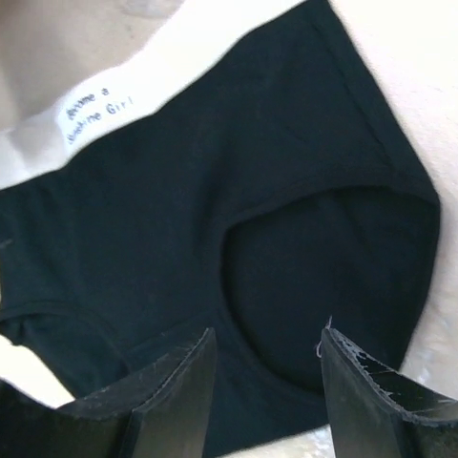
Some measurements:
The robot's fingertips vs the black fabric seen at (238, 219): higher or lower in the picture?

lower

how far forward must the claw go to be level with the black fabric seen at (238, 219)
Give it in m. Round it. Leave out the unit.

0.09

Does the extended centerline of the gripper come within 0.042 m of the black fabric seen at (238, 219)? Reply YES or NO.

YES

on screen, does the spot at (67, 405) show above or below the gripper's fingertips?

below

